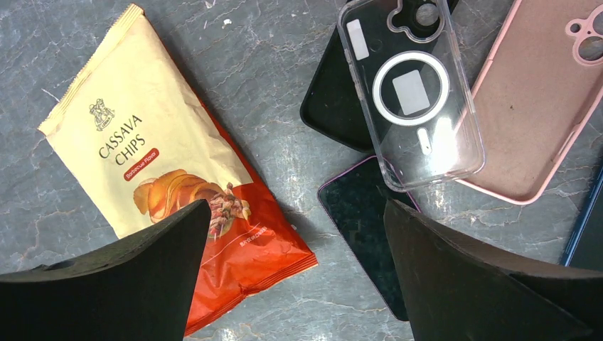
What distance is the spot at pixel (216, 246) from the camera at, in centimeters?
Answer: That's 30 centimeters.
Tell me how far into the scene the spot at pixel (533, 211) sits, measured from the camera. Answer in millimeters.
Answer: I'd estimate 238 millimeters.
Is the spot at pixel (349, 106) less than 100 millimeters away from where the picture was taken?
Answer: Nope.
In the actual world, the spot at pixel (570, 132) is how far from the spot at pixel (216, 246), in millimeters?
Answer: Somewhere around 303 millimeters.
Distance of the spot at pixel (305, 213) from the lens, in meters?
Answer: I'd say 0.29 meters.
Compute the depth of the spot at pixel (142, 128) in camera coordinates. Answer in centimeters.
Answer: Roughly 30 centimeters from the viewpoint.
